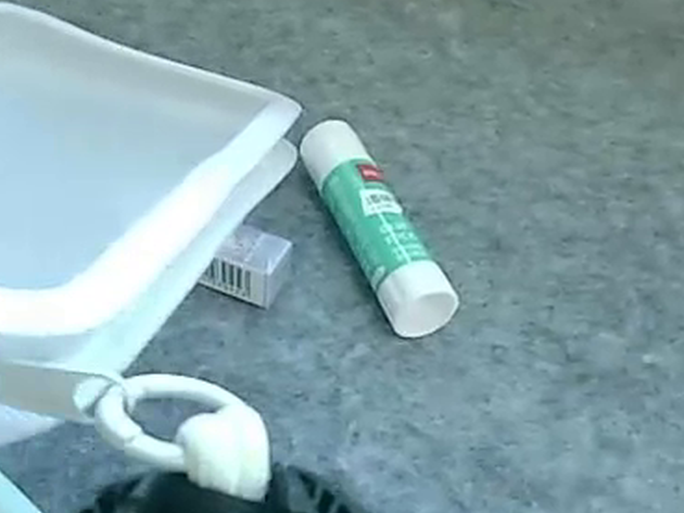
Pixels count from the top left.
**Question:** In this picture, how far from the camera is the glue stick at x=377, y=241?
**Answer:** 9.8 inches

**Question:** Is pixel x=412, y=315 farther from the camera than pixel x=384, y=510, or is it the other way around?
**Answer:** Pixel x=412, y=315

**Question:** How far is pixel x=519, y=112 from where the picture was taken?
**Answer:** 12.7 inches

